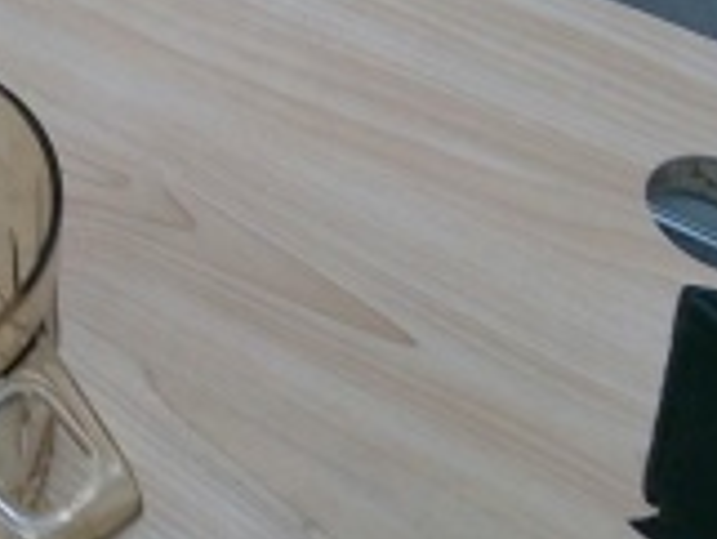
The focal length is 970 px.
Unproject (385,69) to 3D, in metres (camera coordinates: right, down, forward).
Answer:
(0.007, -0.070, 0.345)

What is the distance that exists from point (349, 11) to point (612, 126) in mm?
99

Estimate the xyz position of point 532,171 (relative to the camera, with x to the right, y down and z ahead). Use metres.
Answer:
(0.053, -0.032, 0.330)

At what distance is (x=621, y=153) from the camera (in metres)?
0.345

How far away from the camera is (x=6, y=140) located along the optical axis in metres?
0.177

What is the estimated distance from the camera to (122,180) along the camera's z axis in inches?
11.37

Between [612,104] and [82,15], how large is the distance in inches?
7.33

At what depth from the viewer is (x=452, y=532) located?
24.6 cm

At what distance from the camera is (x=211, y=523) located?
232mm

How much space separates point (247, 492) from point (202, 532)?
1.6 cm

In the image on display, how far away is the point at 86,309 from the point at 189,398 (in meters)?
0.039

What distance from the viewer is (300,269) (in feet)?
0.932

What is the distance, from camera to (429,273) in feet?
0.966

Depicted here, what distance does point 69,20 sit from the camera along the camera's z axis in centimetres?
32.7

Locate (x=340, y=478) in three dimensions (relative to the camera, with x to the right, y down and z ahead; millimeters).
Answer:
(-6, 52, 247)

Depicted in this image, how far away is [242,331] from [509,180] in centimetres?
10.8

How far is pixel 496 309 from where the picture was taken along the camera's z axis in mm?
292
